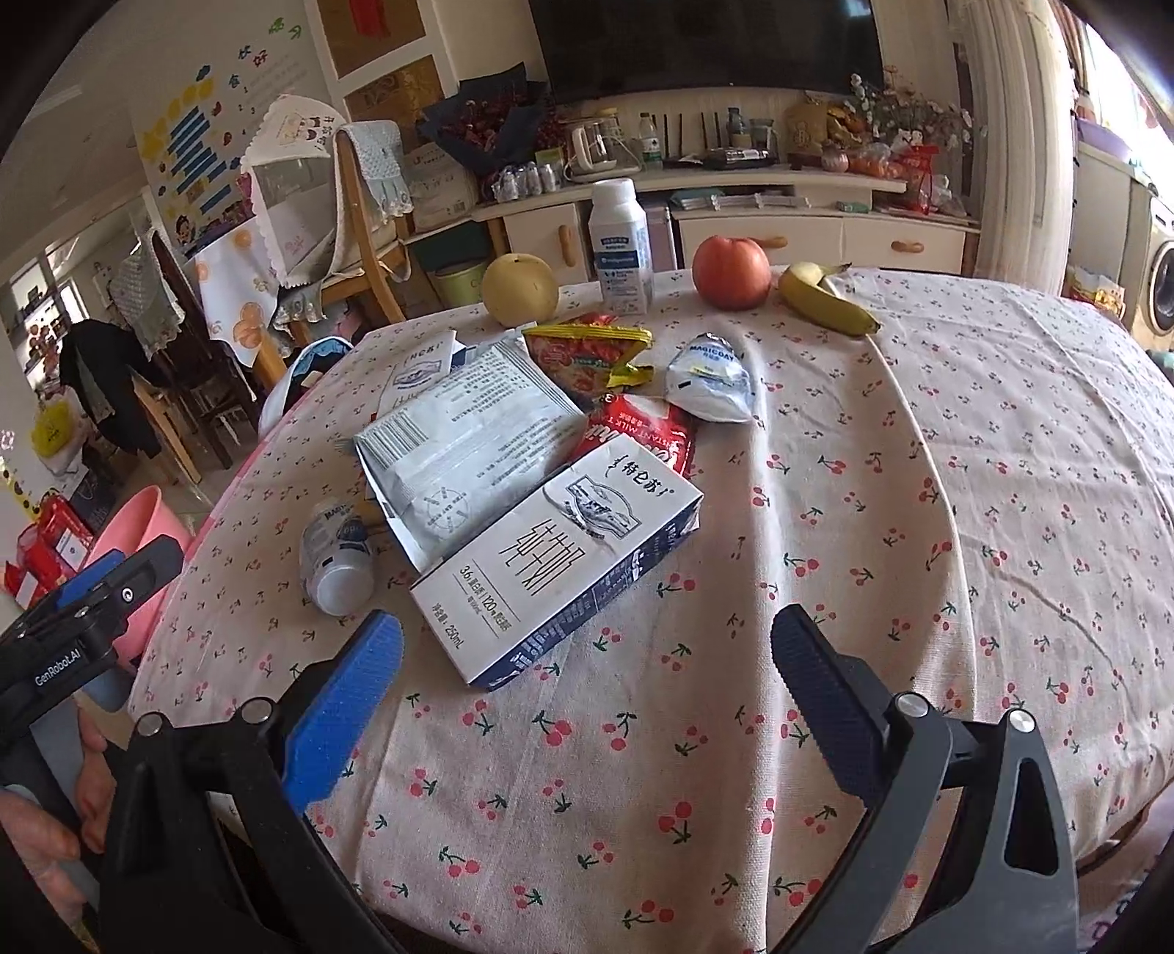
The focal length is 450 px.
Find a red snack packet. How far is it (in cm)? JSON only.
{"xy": [654, 422], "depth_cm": 25.8}
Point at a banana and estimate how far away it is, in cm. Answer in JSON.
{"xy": [805, 289], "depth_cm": 35.5}
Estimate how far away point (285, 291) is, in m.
1.18
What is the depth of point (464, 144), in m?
1.11
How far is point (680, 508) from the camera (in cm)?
19.7
